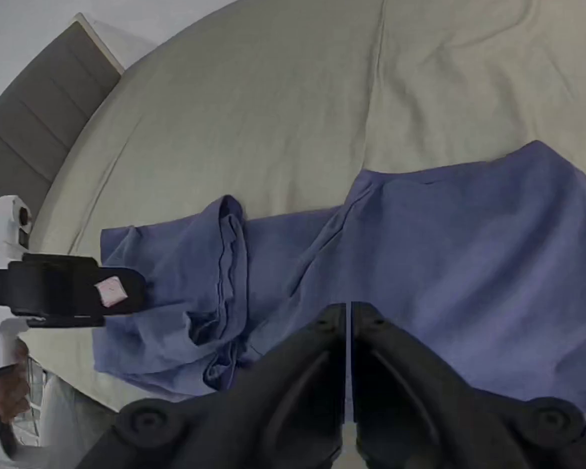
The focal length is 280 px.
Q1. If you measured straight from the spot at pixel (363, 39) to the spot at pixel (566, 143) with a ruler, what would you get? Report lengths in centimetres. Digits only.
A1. 30

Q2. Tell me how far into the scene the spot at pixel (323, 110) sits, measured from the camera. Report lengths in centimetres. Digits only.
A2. 29

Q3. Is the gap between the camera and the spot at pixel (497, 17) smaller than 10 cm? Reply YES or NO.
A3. NO

